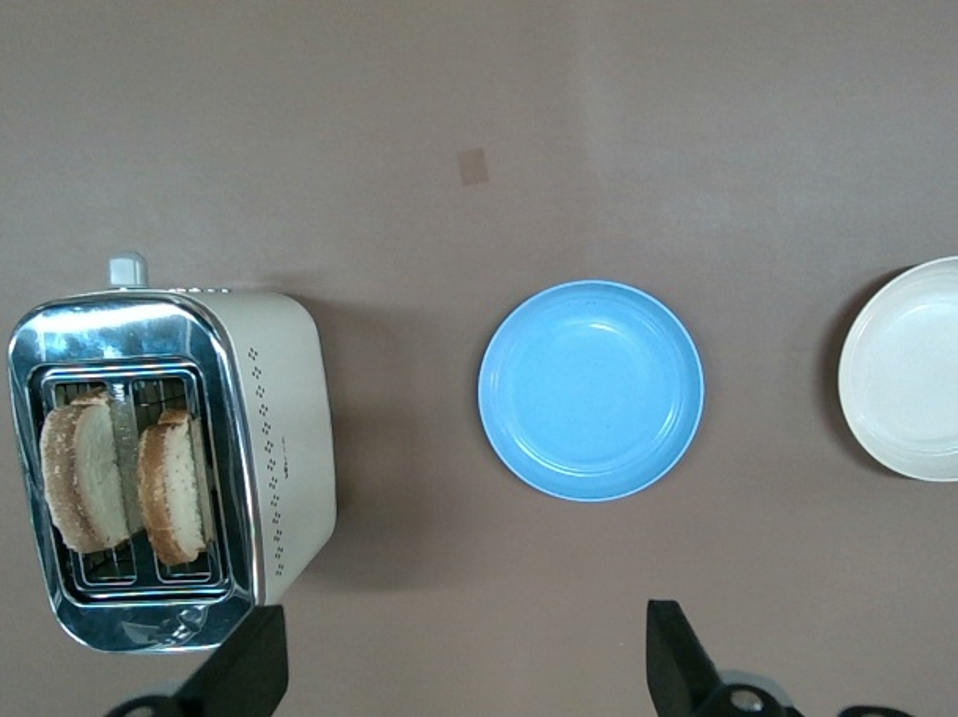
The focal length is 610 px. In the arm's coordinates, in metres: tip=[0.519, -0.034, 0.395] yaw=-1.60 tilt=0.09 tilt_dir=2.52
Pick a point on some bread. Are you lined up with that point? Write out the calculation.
Bread: pixel (82, 480)
Where the gripper would land: (519, 382)
Offset right in the picture ≈ -0.255 m
Offset up in the picture ≈ -0.023 m
Picture right, in the arm's axes = (cos(yaw), sin(yaw)) = (cos(-1.60), sin(-1.60)) = (-0.029, -1.000)
Picture up, in the arm's axes = (-sin(yaw), cos(yaw)) = (1.000, -0.029)
Move = offset right · picture right + offset up · picture up = -0.255 · (-0.029, -1.000) + (-0.023) · (1.000, -0.029) = (-0.016, 0.256) m
New position = tip + move = (0.519, -0.034) + (-0.016, 0.256) = (0.503, 0.222) m
Distance to move = √((-0.016)² + 0.256²) = 0.256 m
Lined up (within 0.02 m)? 0.256 ≥ 0.02, so no
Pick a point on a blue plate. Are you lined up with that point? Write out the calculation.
Blue plate: pixel (592, 370)
Where the gripper would land: (519, 382)
Offset right in the picture ≈ 0.067 m
Offset up in the picture ≈ 0.010 m
Picture right, in the arm's axes = (cos(yaw), sin(yaw)) = (cos(-1.60), sin(-1.60)) = (-0.029, -1.000)
Picture up, in the arm's axes = (-sin(yaw), cos(yaw)) = (1.000, -0.029)
Move = offset right · picture right + offset up · picture up = 0.067 · (-0.029, -1.000) + 0.010 · (1.000, -0.029) = (0.008, -0.067) m
New position = tip + move = (0.519, -0.034) + (0.008, -0.067) = (0.527, -0.101) m
Distance to move = √(0.008² + (-0.067)²) = 0.067 m
Lined up (within 0.02 m)? 0.067 ≥ 0.02, so no
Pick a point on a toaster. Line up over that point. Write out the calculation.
Toaster: pixel (232, 357)
Where the gripper would land: (519, 382)
Offset right in the picture ≈ -0.180 m
Offset up in the picture ≈ 0.045 m
Picture right, in the arm's axes = (cos(yaw), sin(yaw)) = (cos(-1.60), sin(-1.60)) = (-0.029, -1.000)
Picture up, in the arm's axes = (-sin(yaw), cos(yaw)) = (1.000, -0.029)
Move = offset right · picture right + offset up · picture up = -0.180 · (-0.029, -1.000) + 0.045 · (1.000, -0.029) = (0.050, 0.179) m
New position = tip + move = (0.519, -0.034) + (0.050, 0.179) = (0.569, 0.145) m
Distance to move = √(0.050² + 0.179²) = 0.186 m
Lined up before the move (within 0.02 m)? 0.186 ≥ 0.02, so no
